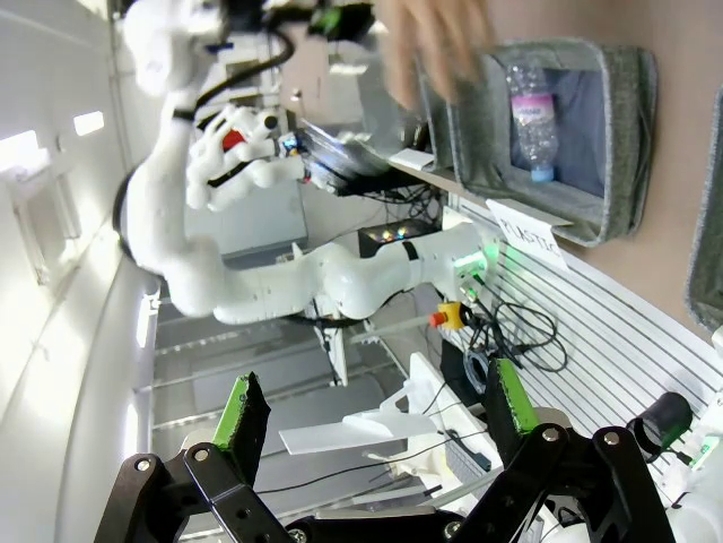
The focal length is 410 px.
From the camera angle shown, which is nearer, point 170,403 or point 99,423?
point 99,423

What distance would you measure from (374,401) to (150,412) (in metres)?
2.113

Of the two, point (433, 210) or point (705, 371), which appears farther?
point (433, 210)

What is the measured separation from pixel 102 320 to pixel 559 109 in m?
3.837

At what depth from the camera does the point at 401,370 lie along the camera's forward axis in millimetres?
3918

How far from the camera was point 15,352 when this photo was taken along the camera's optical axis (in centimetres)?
165.9

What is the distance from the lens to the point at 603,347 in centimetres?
66.7

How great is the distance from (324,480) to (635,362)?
9.384 feet

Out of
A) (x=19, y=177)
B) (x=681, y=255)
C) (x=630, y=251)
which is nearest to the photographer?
(x=681, y=255)

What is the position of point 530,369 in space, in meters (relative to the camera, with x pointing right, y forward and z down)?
(0.398, 0.900, 0.213)

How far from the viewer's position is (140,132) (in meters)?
5.241

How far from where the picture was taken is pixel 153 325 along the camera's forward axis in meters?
4.649

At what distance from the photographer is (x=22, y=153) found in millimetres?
2166

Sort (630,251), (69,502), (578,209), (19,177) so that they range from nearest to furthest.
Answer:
(630,251), (578,209), (69,502), (19,177)

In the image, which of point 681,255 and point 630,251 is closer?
point 681,255

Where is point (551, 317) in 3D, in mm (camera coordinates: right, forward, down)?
(397, 794, 80)

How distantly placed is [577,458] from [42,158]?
372.8 cm

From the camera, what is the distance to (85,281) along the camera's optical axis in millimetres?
2993

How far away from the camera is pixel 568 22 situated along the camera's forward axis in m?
0.404

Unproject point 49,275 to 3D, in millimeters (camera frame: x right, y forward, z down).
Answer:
(-2246, 2346, -26)

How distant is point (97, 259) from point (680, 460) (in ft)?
14.149

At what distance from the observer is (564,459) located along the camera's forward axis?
9.0 centimetres

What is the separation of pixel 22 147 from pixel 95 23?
3.544 metres
